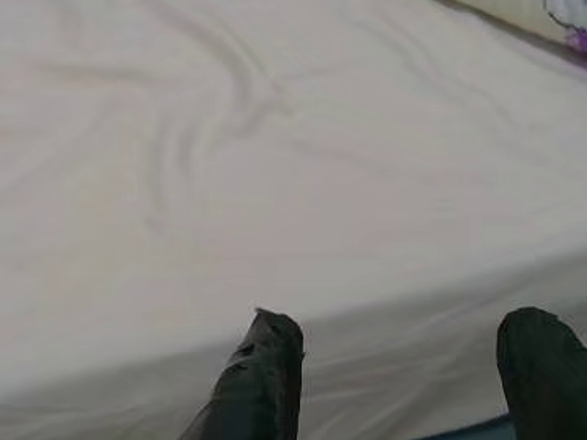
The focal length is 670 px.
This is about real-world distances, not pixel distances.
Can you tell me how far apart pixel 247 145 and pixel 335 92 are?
0.257 feet

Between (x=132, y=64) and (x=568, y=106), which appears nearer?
(x=568, y=106)

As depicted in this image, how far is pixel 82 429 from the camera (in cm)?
42.7

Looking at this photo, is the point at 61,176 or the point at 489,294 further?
the point at 61,176

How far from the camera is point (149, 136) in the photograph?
504 millimetres

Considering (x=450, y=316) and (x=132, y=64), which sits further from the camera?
(x=132, y=64)

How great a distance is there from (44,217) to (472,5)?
35.8cm

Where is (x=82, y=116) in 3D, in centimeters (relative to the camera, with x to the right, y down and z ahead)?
(-16.2, -7.9, 52.8)

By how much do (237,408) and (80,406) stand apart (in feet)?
1.254

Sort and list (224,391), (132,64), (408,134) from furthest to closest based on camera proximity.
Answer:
(132,64) → (408,134) → (224,391)

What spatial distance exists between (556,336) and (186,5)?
55.0 cm

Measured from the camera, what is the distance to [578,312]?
16.66 inches

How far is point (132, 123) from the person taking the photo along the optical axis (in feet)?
1.689

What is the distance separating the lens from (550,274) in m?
0.403

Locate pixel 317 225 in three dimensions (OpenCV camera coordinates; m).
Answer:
(0.016, 0.004, 0.431)

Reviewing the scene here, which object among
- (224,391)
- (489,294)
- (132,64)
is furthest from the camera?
(132,64)

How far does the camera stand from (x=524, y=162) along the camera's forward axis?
43.6cm

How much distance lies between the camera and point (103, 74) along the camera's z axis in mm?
554

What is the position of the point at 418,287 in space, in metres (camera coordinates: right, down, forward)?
(0.077, 0.042, 0.400)

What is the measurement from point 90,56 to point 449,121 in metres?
0.303

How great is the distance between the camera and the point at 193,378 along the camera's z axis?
42.0 centimetres

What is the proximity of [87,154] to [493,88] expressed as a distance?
0.300 m

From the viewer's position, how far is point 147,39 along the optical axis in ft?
1.871
